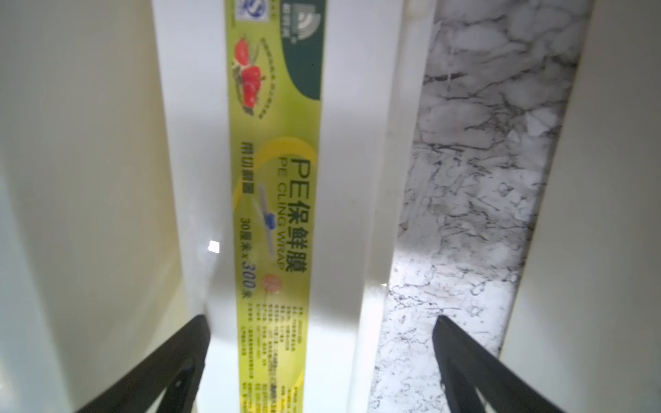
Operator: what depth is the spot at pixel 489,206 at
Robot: Approx. 11.7 cm
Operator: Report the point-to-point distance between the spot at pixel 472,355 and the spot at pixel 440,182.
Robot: Approx. 6.9 cm
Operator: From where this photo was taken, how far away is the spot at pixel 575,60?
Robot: Approx. 9.9 cm
